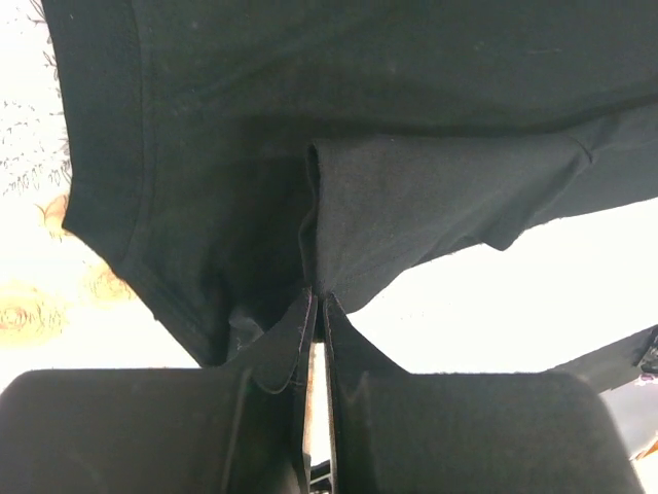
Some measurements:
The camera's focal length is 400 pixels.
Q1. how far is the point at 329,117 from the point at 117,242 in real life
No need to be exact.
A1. 4 inches

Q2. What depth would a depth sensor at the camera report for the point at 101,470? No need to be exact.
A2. 1 inch

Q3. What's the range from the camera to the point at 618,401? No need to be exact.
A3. 25 inches

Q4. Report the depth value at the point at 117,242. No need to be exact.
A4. 7 inches

